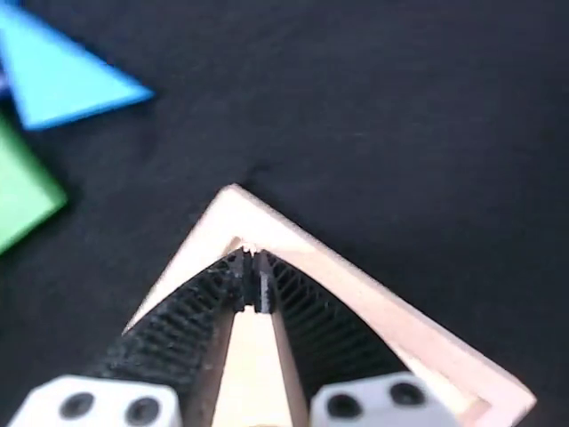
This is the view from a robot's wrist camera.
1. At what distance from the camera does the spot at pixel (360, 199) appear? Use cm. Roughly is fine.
13cm
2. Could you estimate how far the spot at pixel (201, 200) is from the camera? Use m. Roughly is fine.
0.13m
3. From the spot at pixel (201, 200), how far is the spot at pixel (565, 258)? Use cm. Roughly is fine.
12cm
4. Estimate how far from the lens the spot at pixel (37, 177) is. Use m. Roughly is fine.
0.12m
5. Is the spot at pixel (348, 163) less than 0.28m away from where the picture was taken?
Yes
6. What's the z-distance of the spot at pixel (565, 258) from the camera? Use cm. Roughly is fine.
13cm
